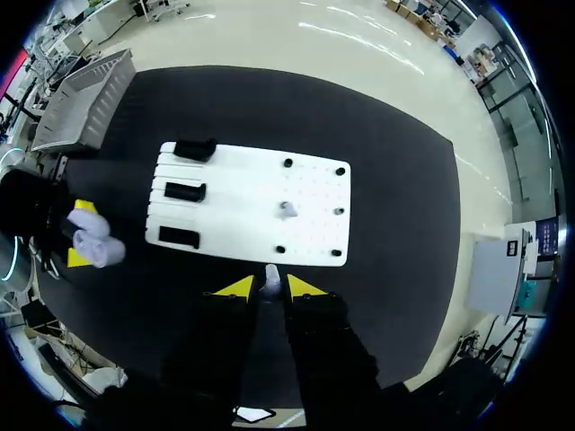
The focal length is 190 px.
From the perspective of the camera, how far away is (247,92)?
0.928ft

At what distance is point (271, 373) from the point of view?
0.231 metres

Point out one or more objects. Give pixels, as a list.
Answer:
- earbud (270, 279)

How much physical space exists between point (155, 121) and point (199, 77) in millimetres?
119

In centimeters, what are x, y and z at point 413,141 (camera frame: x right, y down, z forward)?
(30.1, -15.0, 31.8)

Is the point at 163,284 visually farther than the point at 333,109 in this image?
No

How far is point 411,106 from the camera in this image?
31.1 cm

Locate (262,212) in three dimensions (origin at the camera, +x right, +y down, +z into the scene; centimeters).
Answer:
(-1.9, 0.4, 25.5)

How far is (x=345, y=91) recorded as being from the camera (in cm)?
30.9

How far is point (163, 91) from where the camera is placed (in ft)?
0.875

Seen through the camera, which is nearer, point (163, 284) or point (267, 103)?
point (163, 284)

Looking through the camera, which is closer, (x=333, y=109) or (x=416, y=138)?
(x=333, y=109)

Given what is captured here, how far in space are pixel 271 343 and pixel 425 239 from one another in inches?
13.50

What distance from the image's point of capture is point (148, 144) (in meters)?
0.252

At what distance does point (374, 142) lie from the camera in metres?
0.300

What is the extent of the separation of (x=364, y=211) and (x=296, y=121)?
0.594 ft

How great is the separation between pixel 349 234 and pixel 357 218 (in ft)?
0.093

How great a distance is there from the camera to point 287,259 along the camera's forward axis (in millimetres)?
252
